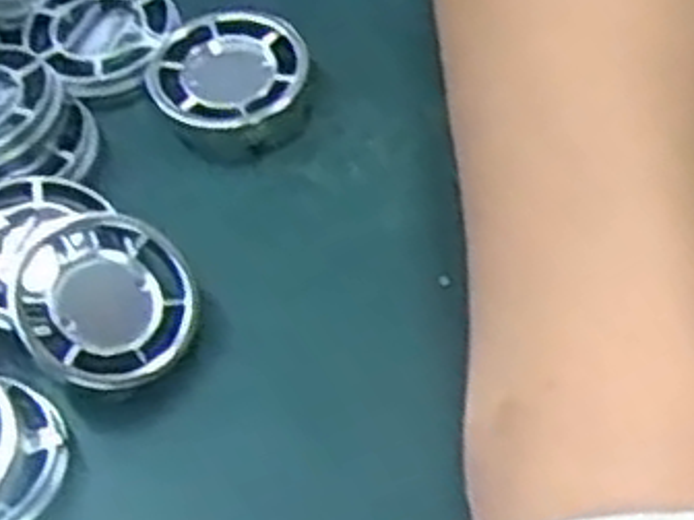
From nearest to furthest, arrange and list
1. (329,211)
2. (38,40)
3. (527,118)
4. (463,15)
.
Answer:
(527,118)
(463,15)
(329,211)
(38,40)

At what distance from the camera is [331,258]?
12.69 inches

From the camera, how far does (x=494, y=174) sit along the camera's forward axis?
268 mm

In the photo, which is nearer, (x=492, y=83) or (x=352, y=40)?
(x=492, y=83)

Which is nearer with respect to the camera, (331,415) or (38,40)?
(331,415)

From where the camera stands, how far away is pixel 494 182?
26.7 cm

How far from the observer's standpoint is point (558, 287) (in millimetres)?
235

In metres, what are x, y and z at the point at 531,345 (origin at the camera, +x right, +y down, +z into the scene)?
(0.031, 0.015, 0.232)

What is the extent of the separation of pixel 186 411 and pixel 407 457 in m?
0.050

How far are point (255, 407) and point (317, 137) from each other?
0.073 meters

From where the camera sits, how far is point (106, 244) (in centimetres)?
31.3

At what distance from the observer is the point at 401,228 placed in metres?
0.324

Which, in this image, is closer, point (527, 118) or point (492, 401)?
point (492, 401)

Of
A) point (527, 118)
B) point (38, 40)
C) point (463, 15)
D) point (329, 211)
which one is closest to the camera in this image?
point (527, 118)

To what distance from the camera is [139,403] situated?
0.307m

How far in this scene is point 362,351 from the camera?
0.311 metres

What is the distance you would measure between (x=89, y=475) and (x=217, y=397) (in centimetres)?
3.2

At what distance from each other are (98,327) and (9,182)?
53 millimetres

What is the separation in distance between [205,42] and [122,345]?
8.9 centimetres

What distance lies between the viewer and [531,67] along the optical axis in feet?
0.870

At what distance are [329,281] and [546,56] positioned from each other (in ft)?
0.272

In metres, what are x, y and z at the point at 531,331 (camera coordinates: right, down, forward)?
(0.032, 0.012, 0.234)

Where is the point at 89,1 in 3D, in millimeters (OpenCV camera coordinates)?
(-66, -67, 371)
